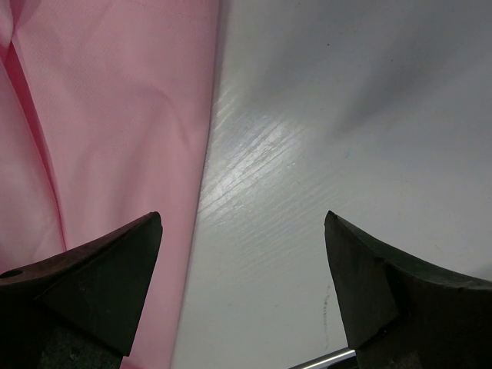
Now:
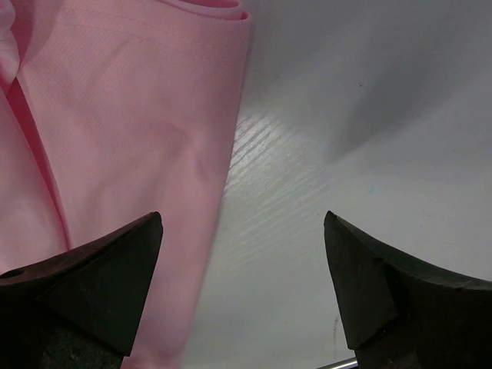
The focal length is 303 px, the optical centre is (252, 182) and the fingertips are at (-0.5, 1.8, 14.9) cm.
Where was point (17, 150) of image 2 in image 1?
[12, 115]
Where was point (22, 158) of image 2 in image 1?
[17, 123]
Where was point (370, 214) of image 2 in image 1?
[350, 181]
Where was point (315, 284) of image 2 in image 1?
[302, 261]
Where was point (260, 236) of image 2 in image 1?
[243, 206]
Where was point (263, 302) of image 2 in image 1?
[251, 283]
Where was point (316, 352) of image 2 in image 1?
[307, 341]
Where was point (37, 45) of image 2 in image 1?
[30, 9]
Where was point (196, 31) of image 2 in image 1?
out of view
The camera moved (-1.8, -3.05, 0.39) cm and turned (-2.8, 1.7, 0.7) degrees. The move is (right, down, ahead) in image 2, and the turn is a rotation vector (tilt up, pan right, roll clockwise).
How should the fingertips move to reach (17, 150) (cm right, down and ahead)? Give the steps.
Same point in image 1: (12, 115)
Lens distortion: small
Corrected for the turn = (12, 115) rotated by (2.8, -1.7, -0.7) degrees = (-7, 101)
Parallax in y = 101 - 150 = -49 px
Pixels from centre = 101 - 182 = -81 px
Depth = (focal length * move down - pixels from centre * move ahead) / parallax = (303 * (-3.05) - (-81) * 0.39) / (-49) = (-924.15 - (-31.59)) / (-49) = -892.56 / (-49) = 18.2 cm
Right of the camera ~ -14.3 cm
Down from the camera ~ -2.0 cm
From the fingertips = (right, down, depth) - fingertips = (-14.3, -2.0, 18.2) - (-0.5, 1.8, 14.9) = (-13.8, -3.8, 3.3) cm
Would the fingertips close on that exact spot? no
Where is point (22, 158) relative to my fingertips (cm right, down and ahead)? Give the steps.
Same point in image 1: (17, 123)
Lens distortion: small
Corrected for the turn = (17, 123) rotated by (2.8, -1.7, -0.7) degrees = (-1, 109)
Parallax in y = 109 - 158 = -49 px
Pixels from centre = 109 - 182 = -73 px
Depth = (focal length * move down - pixels from centre * move ahead) / parallax = (303 * (-3.05) - (-73) * 0.39) / (-49) = (-924.15 - (-28.47)) / (-49) = -895.68 / (-49) = 18.3 cm
Right of the camera ~ -14.1 cm
Down from the camera ~ -1.5 cm
From the fingertips = (right, down, depth) - fingertips = (-14.1, -1.5, 18.3) - (-0.5, 1.8, 14.9) = (-13.6, -3.3, 3.4) cm
Would the fingertips close on that exact spot? no
